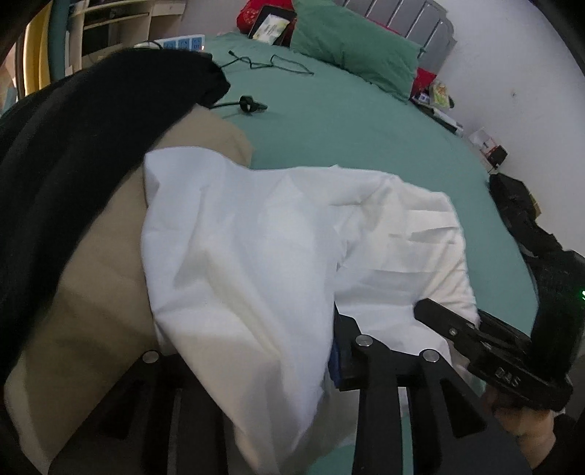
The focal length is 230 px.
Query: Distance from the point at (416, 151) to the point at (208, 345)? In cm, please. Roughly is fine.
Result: 52 centimeters.
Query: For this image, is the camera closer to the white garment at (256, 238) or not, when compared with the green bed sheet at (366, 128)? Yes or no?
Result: Yes.
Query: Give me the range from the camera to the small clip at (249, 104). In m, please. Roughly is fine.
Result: 0.25 meters.
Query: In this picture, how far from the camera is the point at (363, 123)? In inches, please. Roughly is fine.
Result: 15 inches.
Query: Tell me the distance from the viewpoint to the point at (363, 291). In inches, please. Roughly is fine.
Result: 6 inches.
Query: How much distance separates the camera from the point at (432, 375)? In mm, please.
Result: 53 millimeters.
